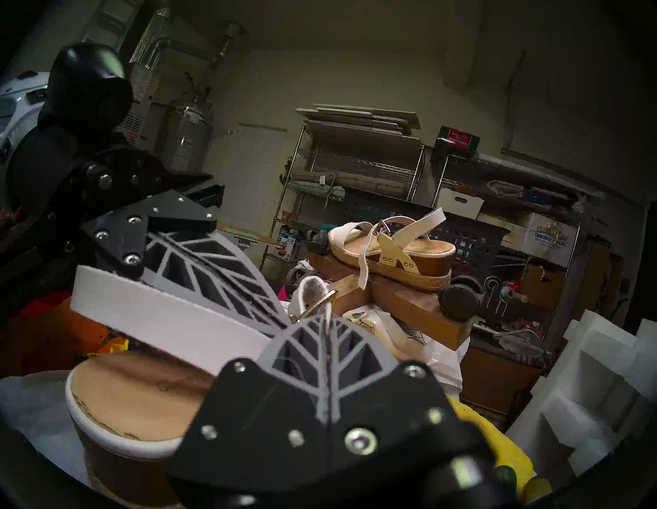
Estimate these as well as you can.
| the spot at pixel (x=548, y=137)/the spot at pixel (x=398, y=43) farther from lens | spot at pixel (x=398, y=43) |
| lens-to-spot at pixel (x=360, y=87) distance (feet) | 8.7 |
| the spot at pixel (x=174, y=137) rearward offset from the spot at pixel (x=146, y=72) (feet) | 2.9 |
